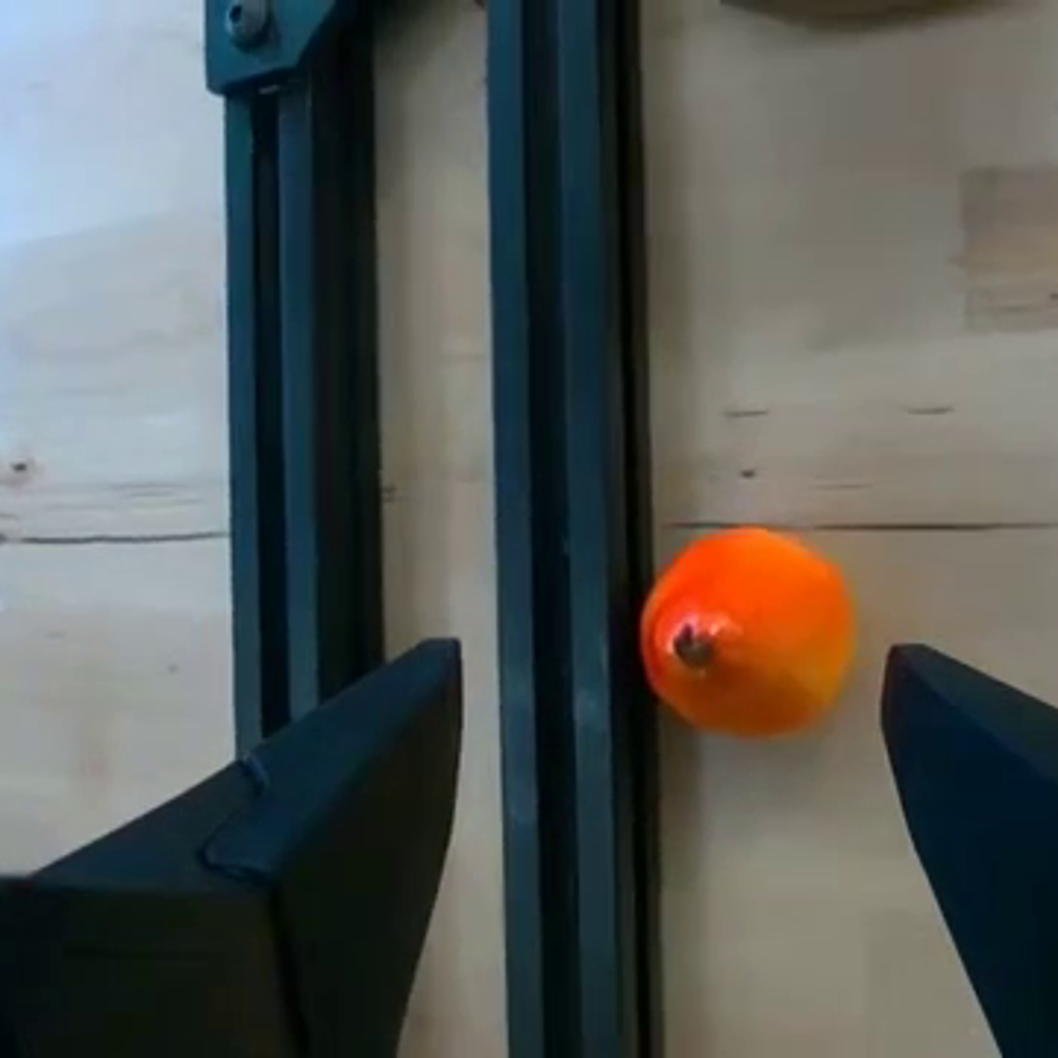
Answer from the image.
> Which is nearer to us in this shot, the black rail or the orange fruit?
orange fruit
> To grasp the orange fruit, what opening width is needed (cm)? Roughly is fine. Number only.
3
